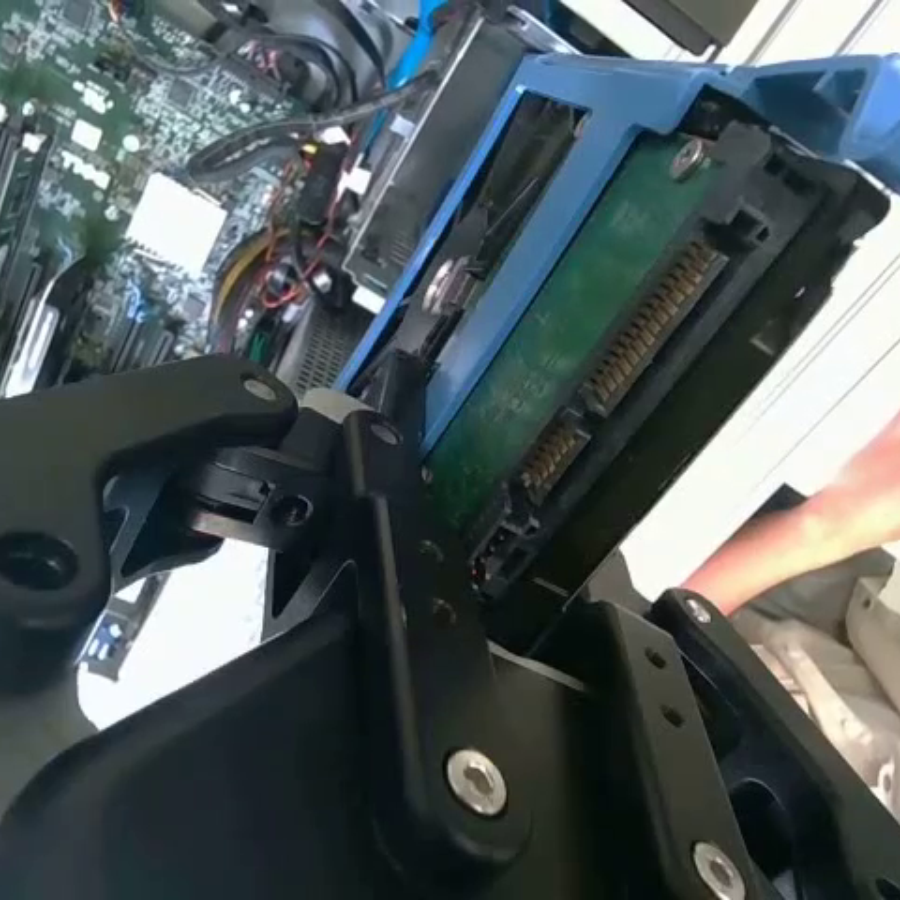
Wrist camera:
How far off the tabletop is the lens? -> 43.3 centimeters
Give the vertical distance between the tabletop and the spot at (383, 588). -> 37.3 centimeters
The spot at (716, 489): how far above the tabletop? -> 0.0 centimeters
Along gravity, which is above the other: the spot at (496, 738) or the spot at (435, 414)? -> the spot at (496, 738)
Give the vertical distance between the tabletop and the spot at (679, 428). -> 35.0 centimeters
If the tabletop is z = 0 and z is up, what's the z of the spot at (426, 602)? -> 37.4 centimeters
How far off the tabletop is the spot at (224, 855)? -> 40.2 centimeters
